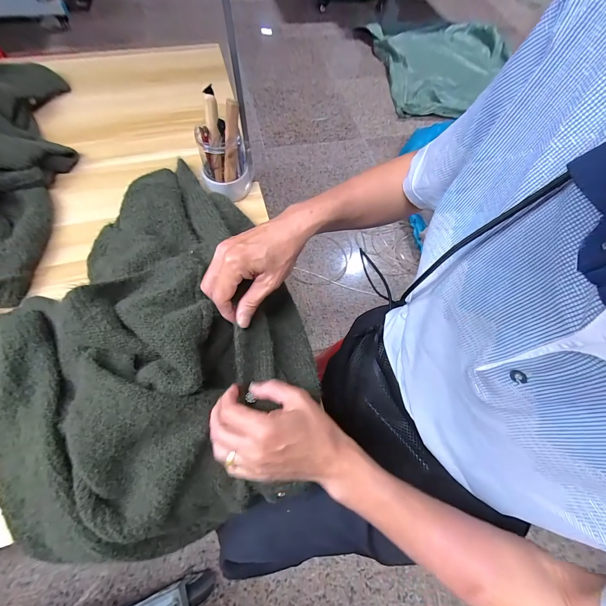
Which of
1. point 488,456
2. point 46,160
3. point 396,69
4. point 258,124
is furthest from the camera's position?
point 396,69

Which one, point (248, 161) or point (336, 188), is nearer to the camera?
point (336, 188)

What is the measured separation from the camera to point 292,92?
1876mm

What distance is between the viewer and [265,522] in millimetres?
396

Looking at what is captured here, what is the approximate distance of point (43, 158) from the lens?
515 mm

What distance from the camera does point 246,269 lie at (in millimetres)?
313

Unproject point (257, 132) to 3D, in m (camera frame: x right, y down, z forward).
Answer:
(-0.271, -1.012, 1.703)

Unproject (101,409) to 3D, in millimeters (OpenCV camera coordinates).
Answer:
(-211, 111, 300)

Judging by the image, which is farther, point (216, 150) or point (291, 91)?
point (291, 91)

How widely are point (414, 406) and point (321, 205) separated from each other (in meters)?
0.28

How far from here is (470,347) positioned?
0.877ft

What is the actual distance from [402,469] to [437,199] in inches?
14.98

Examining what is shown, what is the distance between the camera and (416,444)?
1.272 feet

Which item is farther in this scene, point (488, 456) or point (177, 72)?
point (177, 72)

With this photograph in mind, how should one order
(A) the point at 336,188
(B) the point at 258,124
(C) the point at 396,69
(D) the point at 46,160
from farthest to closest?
(C) the point at 396,69, (B) the point at 258,124, (D) the point at 46,160, (A) the point at 336,188

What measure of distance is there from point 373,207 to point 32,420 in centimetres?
49.6

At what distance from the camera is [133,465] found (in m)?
0.32

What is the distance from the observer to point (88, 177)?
1.810ft

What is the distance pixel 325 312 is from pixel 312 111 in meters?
1.43

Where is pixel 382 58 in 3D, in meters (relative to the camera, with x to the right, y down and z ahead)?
(0.617, -1.889, 2.219)

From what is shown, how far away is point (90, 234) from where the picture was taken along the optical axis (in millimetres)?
497

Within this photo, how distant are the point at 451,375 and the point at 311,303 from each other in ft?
3.18

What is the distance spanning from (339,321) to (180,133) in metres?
0.87
